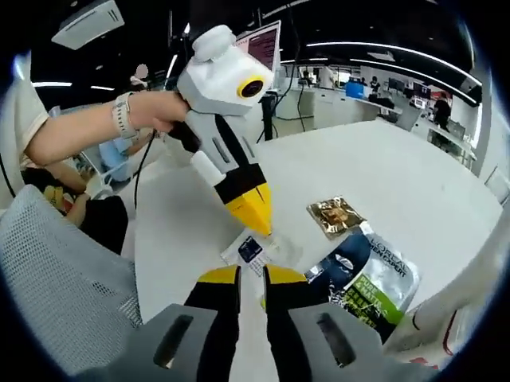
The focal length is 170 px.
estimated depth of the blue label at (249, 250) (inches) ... 6.6
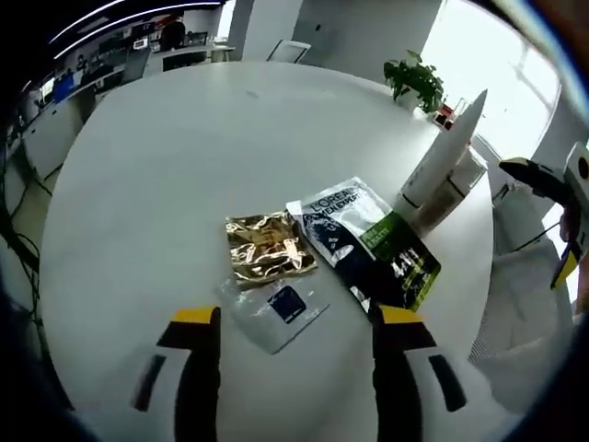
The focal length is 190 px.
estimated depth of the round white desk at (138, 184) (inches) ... 6.3
